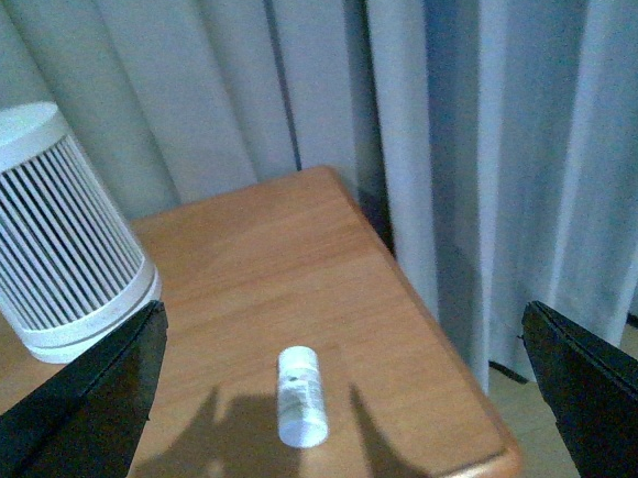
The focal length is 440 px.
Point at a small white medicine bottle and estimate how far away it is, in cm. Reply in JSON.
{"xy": [303, 396], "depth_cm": 25.9}
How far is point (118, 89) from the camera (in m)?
0.45
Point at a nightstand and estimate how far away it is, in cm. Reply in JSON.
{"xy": [285, 269], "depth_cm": 40.2}
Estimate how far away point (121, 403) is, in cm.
8.2
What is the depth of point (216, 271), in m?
0.42
